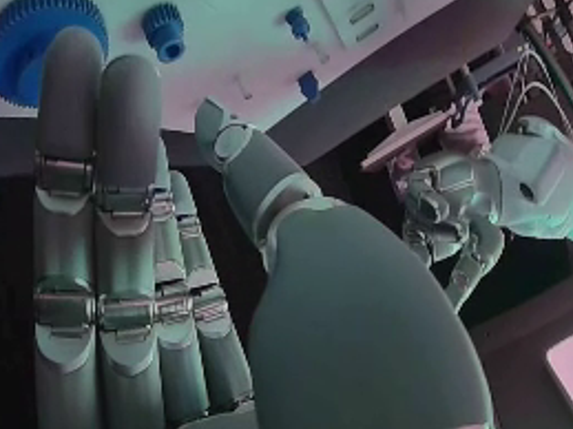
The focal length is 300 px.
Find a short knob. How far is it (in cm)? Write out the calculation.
Location: (164, 32)
Edge pixels: (160, 5), (166, 62)
Size in the image = sqrt((166 - 160)**2 + (62 - 5)**2) = 57 px
True size ~ 2.7 cm
Distance = focal length * true size / size in the image = 300 * 2.7 / 57 = 14.2 cm
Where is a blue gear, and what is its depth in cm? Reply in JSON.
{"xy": [43, 40], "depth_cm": 10.1}
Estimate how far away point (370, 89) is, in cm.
45.9
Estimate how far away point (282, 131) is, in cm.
45.3
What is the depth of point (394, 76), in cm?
44.4
